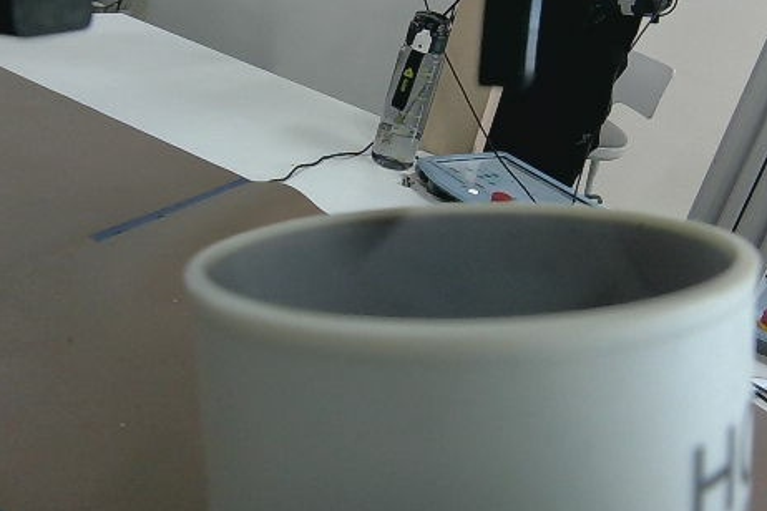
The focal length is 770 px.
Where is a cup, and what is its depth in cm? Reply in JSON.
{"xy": [454, 390], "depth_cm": 8.8}
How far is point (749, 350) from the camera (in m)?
0.111
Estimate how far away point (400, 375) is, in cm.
8.8
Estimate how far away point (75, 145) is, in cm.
69.3
